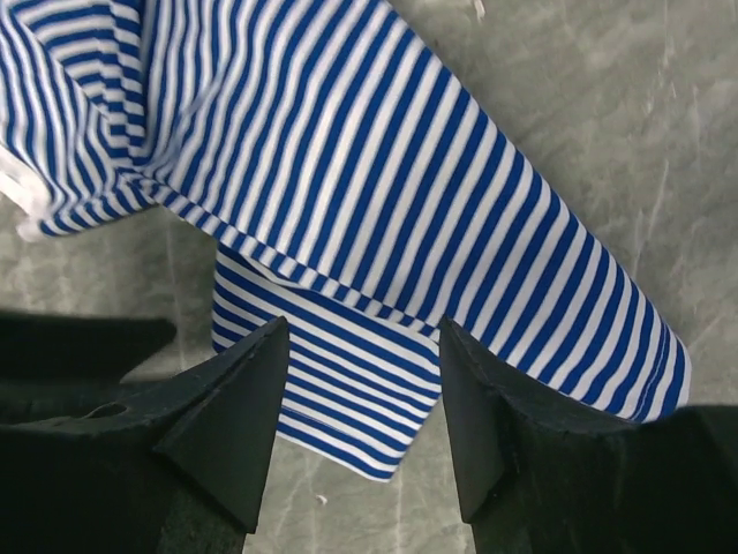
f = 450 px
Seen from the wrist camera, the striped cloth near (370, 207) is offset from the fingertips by 0.2 centimeters right.
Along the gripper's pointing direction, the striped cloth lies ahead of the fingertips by 5.5 centimeters.
